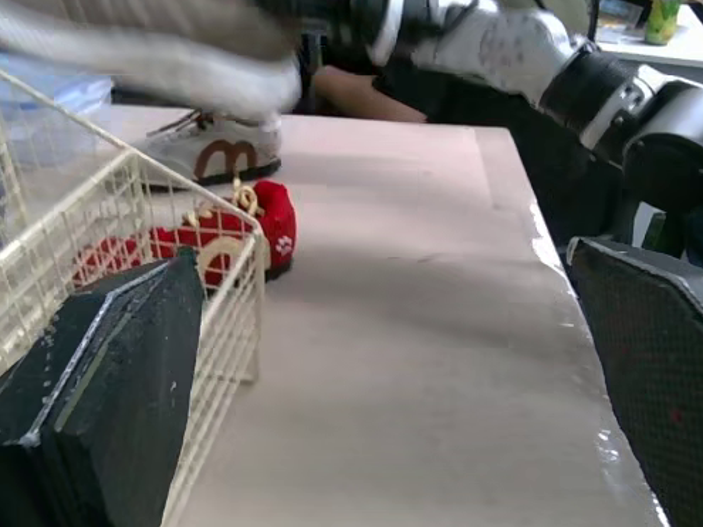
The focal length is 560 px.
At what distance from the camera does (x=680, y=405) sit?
0.07 metres

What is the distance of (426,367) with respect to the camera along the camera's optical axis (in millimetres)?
356

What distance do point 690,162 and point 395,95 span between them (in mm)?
577

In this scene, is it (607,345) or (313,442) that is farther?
(313,442)

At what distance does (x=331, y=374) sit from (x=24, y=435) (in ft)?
0.97

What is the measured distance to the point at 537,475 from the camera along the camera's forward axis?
294mm

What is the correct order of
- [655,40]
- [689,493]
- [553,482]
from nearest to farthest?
[689,493] < [553,482] < [655,40]

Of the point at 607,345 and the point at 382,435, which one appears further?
the point at 382,435

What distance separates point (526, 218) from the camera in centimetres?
51.7

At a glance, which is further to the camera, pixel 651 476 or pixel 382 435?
pixel 382 435

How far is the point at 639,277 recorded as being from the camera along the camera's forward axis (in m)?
0.08

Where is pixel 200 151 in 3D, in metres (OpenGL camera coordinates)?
(-0.143, 0.108, -0.528)

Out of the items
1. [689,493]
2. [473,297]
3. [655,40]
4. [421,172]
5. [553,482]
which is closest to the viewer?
[689,493]

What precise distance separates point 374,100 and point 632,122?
0.55m

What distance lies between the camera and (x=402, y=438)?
31.0cm

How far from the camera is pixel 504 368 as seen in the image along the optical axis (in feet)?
1.17

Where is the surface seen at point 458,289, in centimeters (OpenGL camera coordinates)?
(8.1, -1.8, -42.6)

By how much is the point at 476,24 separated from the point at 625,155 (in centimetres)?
13.5

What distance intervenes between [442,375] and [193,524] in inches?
6.46

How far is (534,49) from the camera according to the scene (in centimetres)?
38.2

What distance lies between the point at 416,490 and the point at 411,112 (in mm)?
673

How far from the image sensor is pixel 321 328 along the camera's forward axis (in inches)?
15.01

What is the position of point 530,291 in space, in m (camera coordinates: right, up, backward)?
(0.134, -0.020, -0.423)
